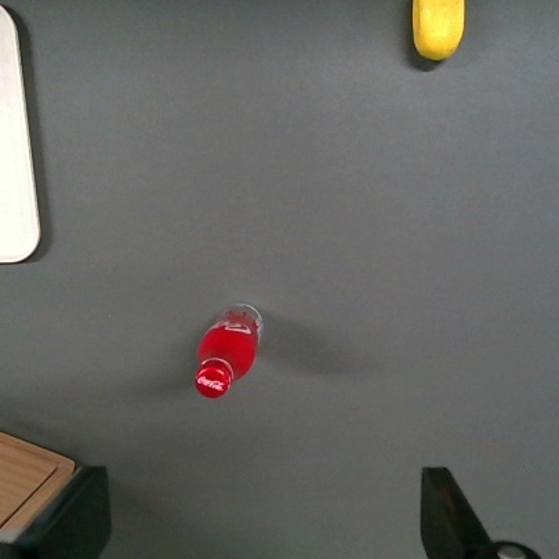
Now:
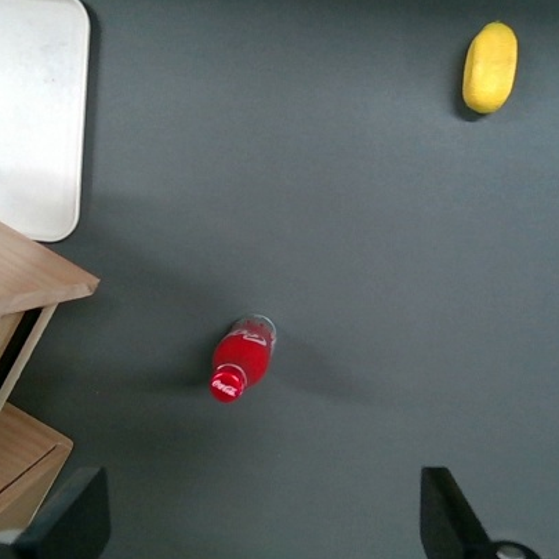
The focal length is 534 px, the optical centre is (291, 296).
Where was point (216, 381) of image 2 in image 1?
[201, 378]
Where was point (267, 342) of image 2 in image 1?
[251, 330]
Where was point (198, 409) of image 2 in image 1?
[194, 408]
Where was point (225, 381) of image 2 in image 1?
[210, 376]
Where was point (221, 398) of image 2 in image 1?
[209, 394]
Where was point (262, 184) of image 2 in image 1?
[223, 168]
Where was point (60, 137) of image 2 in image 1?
[6, 152]
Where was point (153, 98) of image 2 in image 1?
[96, 97]
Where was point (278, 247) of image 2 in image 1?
[249, 231]
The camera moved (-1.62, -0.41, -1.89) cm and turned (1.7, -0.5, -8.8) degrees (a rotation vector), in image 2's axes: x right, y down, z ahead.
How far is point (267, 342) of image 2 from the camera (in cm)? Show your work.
Match in image 1: (251, 330)
Lens distortion: small
With the camera's turn undone = (251, 330) rotated by (-1.7, 0.5, 8.8) degrees = (250, 340)
Parallax in x = 250 - 267 = -17 px
Pixels from centre = 250 - 291 = -41 px
Depth = (focal length * move right - pixels from centre * move ahead) / parallax = (534 * (-1.62) - (-41) * (-1.89)) / (-17) = (-865.08 - 77.49) / (-17) = -942.57 / (-17) = 55.4 cm
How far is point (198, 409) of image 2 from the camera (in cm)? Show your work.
Match in image 1: (194, 408)
Lens distortion: small
With the camera's turn undone = (194, 408) rotated by (-1.7, 0.5, 8.8) degrees = (181, 408)
Parallax in x = 181 - 198 = -17 px
Pixels from centre = 181 - 291 = -110 px
Depth = (focal length * move right - pixels from centre * move ahead) / parallax = (534 * (-1.62) - (-110) * (-1.89)) / (-17) = (-865.08 - 207.9) / (-17) = -1072.98 / (-17) = 63.1 cm
